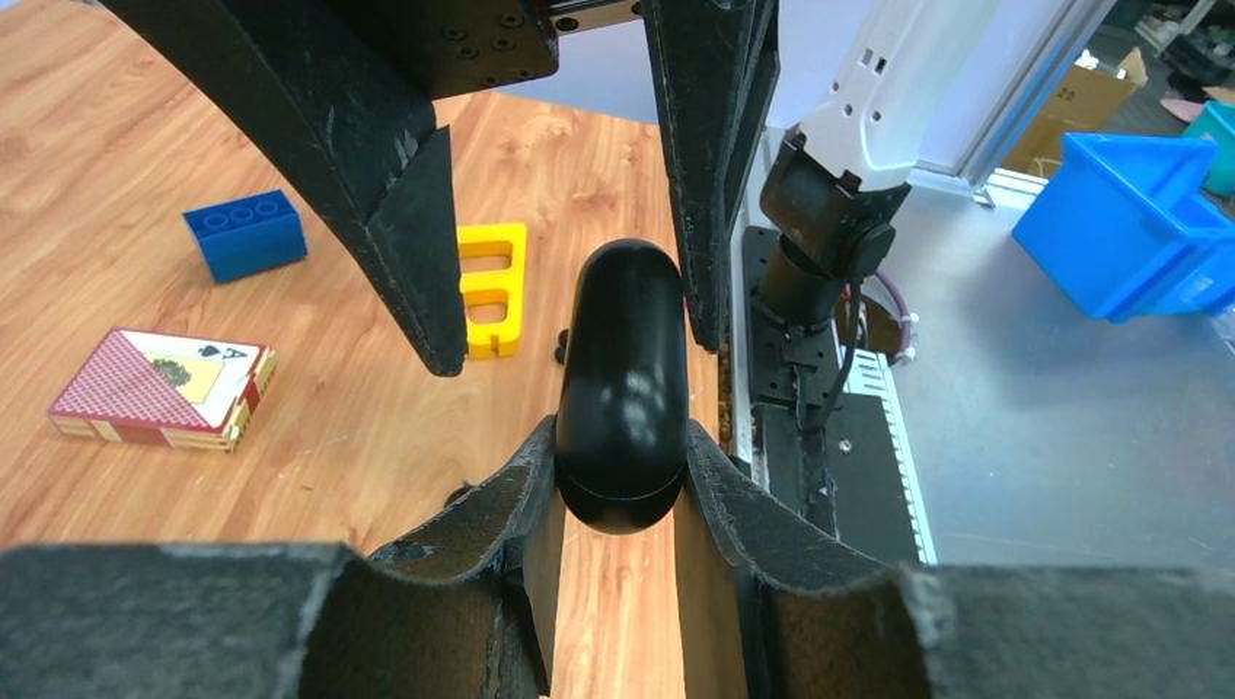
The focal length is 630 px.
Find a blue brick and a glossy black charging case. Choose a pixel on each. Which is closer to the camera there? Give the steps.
Blue brick: at (245, 235), depth ≈ 42.1 cm
Glossy black charging case: at (624, 372), depth ≈ 11.2 cm
Depths: 11.2 < 42.1
Answer: glossy black charging case
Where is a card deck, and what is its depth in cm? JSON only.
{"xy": [160, 385], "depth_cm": 35.4}
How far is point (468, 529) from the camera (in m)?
0.083
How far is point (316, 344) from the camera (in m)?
0.417
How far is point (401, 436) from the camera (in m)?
0.386
